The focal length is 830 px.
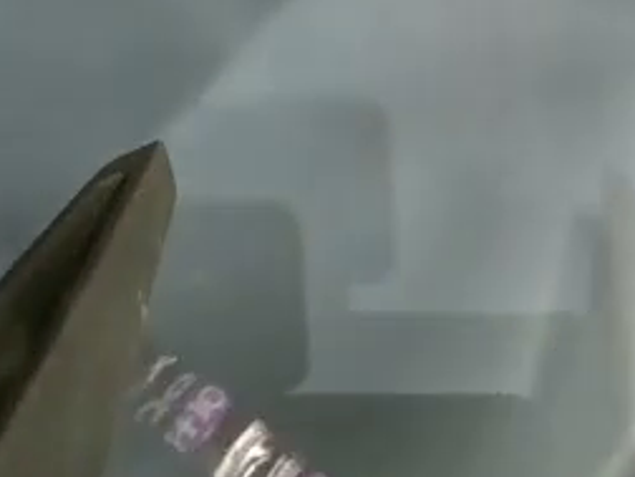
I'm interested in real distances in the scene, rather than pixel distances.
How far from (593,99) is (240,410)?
0.385 ft

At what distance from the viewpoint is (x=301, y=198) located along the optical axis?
21.0cm

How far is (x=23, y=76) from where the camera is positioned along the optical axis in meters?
0.23

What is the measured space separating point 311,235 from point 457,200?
0.04 metres

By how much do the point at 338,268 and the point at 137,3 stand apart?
9.6cm

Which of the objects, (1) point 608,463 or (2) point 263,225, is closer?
(1) point 608,463

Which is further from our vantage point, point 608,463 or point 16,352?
point 608,463

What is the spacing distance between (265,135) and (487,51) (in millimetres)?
63

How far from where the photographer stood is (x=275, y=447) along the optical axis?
191mm

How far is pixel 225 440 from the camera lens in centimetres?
19.3

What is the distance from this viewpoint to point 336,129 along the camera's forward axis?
215 mm

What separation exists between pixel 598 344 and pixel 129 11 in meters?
0.15

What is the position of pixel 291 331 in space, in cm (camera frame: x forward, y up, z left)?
(19.9, -2.2, 0.6)

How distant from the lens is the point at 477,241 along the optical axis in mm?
201

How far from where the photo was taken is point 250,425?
19.3 centimetres

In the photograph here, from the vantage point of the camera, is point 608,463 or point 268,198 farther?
point 268,198

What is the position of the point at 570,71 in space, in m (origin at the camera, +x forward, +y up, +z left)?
(0.212, 0.044, -0.067)

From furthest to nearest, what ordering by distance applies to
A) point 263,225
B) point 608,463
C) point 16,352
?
1. point 263,225
2. point 608,463
3. point 16,352

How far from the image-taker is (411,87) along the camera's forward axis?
8.54 inches

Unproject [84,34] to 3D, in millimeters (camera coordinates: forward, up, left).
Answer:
(234, 55, 62)

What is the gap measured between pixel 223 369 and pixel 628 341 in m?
0.10

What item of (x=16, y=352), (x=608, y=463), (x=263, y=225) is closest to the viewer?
(x=16, y=352)

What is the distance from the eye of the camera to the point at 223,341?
201mm
